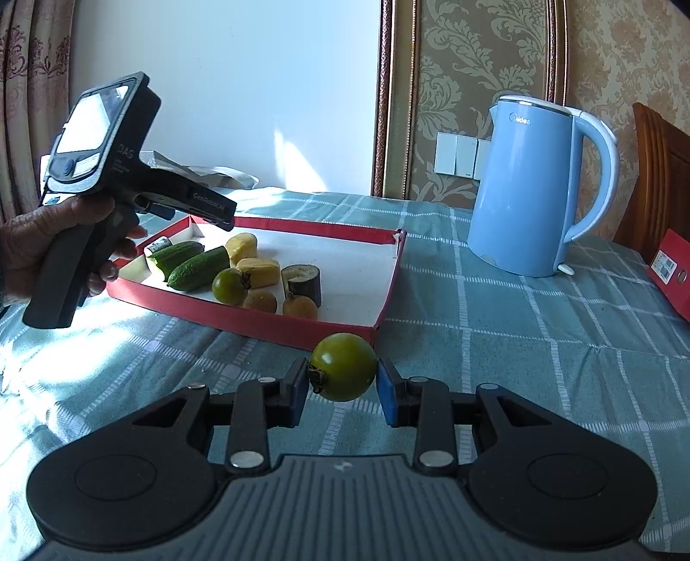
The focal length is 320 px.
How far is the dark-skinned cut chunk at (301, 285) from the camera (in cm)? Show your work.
Actual size ~ 3.3 cm
Edges: (284, 286), (320, 285)
Size in pixels = sqrt((320 - 284)**2 + (286 - 285)**2) = 36 px
Distance = focal length * actual size / size in pixels = 320 * 3.3 / 36 = 29.3 cm
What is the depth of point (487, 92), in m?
0.530
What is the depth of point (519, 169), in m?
0.343
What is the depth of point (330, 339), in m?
0.140
